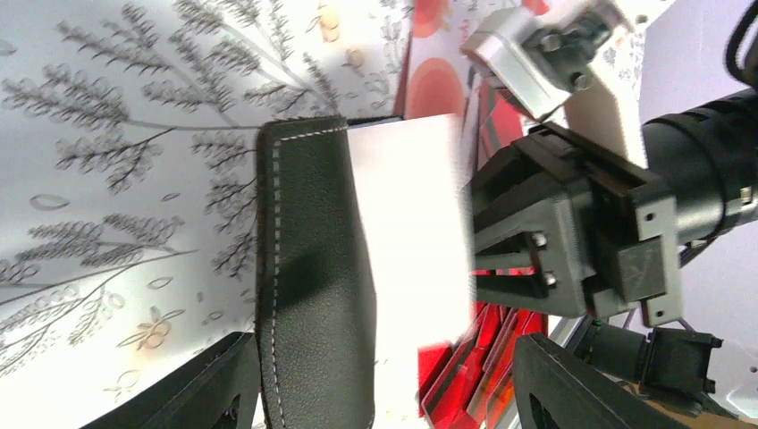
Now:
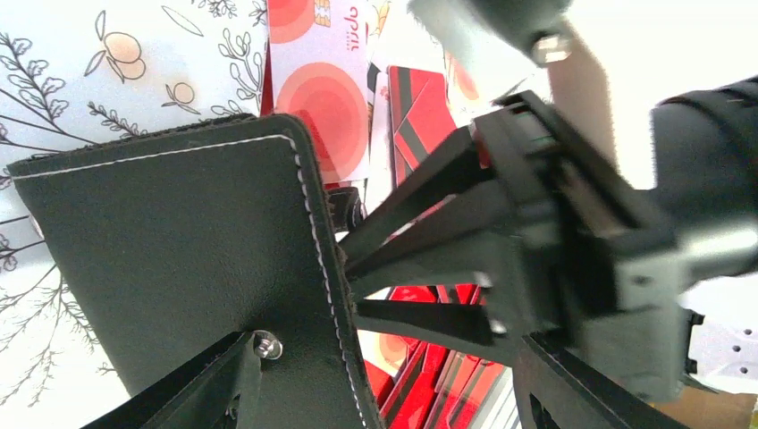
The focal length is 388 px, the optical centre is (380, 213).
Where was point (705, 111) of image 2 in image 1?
moved
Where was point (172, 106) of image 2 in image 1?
[348, 67]
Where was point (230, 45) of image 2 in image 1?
[387, 29]
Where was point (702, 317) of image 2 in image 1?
[720, 341]
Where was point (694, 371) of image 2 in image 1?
[713, 391]
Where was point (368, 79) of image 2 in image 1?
[468, 78]
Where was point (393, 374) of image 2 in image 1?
[454, 342]
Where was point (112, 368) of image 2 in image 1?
hidden
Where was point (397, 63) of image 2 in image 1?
hidden
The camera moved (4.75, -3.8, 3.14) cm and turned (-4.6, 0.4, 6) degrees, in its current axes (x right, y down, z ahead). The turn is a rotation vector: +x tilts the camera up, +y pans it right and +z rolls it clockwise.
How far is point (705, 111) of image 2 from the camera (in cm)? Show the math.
Same point in image 1: it moved, so can't triangulate
Depth by eye ~ 10.8 cm
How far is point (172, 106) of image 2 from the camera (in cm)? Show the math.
Same point in image 1: (348, 67)
Lens distortion: small
Without the rotation = (348, 67) rotated by (4.6, -0.4, -6) degrees = (327, 35)
Disparity in x = 327 - 172 = 155 px
Pixels from centre = 327 - 380 = -53 px
Depth = (focal length * move right - pixels from centre * move ahead) / disparity = (388 * 4.75 - (-53) * 3.14) / 155 = (1843 - (-166.42)) / 155 = 2009.42 / 155 = 13.0 cm
